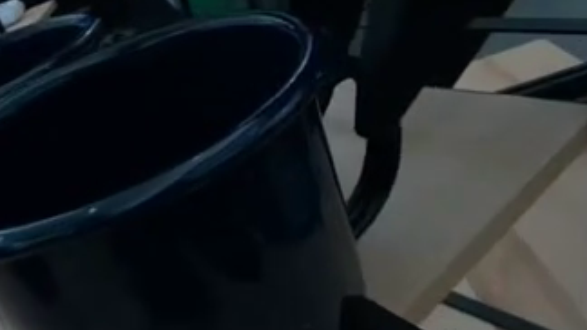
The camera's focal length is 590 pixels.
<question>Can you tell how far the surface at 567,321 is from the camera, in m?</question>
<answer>The camera sees the surface at 567,321 at a depth of 0.33 m.</answer>
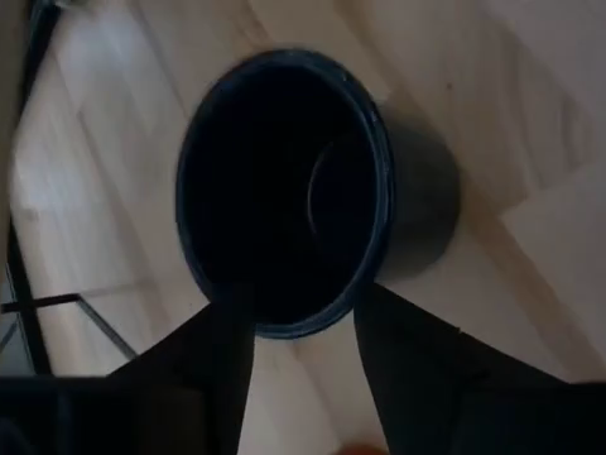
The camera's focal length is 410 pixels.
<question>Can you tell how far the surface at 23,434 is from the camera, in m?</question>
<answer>The camera sees the surface at 23,434 at a depth of 0.03 m.</answer>
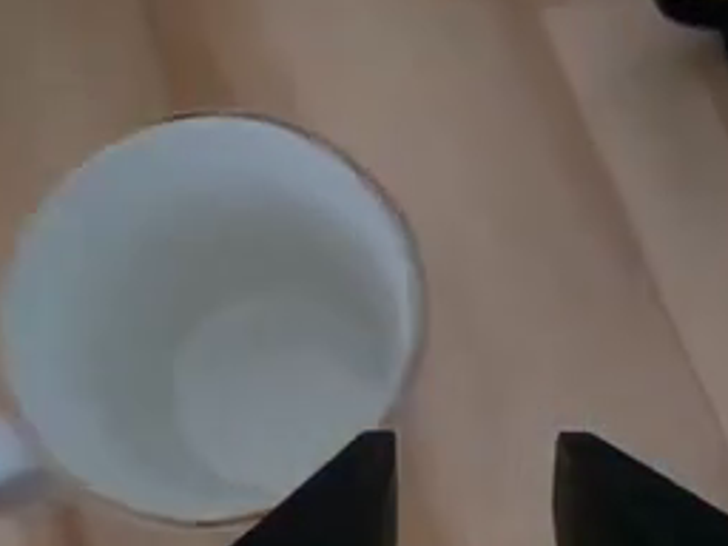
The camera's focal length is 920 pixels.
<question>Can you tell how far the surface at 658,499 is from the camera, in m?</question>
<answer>The camera sees the surface at 658,499 at a depth of 0.08 m.</answer>
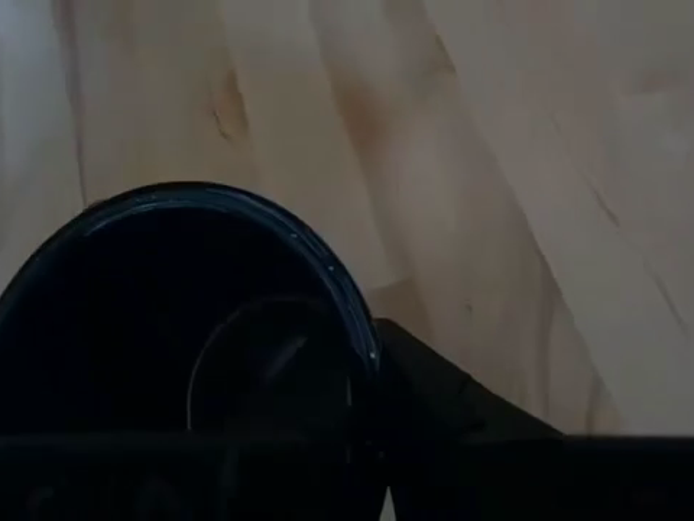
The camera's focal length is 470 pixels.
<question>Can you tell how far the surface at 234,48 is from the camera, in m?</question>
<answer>The camera sees the surface at 234,48 at a depth of 0.23 m.</answer>
